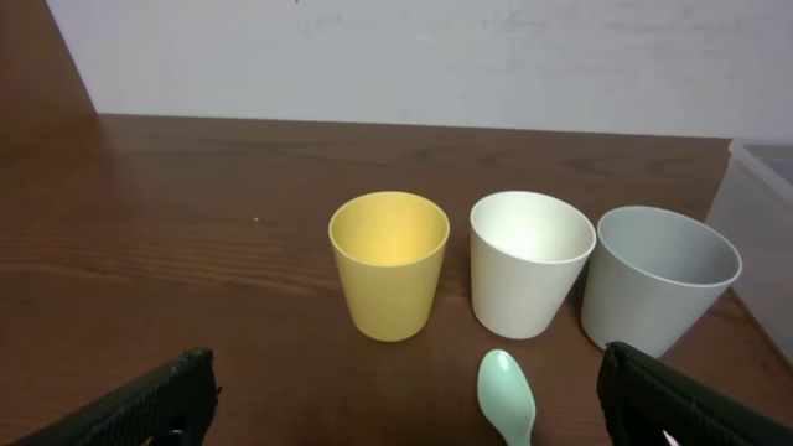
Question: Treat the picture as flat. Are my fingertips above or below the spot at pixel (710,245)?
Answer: Below.

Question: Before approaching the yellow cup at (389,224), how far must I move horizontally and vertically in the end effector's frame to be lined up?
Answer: 0.3 inches to the left / 2.3 inches down.

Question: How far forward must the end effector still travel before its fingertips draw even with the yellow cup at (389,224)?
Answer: Around 7.6 inches.

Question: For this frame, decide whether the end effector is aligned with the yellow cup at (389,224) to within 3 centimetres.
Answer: No.

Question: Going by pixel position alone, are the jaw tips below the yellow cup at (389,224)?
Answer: Yes.

